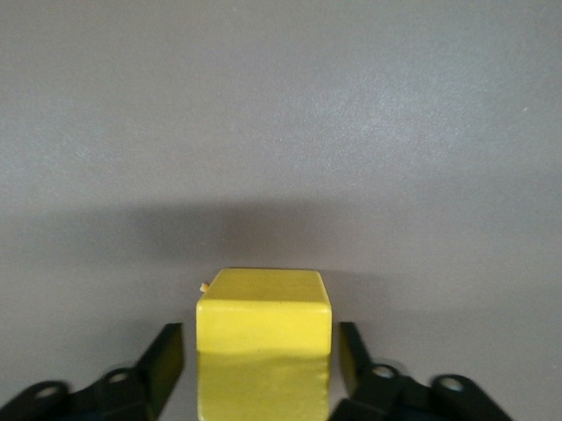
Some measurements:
Between point (314, 391) and point (84, 246), the one more in the foreground is point (314, 391).
From the viewpoint of this photo, point (461, 41) is 0.152 metres away.
distance from point (84, 246) to point (464, 329) is roughly 0.194 metres
Between point (278, 296) and point (32, 38), the lens is nearest to point (278, 296).
From the lens, point (464, 329) is about 0.166 metres away.
Seen from the camera, point (421, 369) lies at a depth of 0.169 metres.
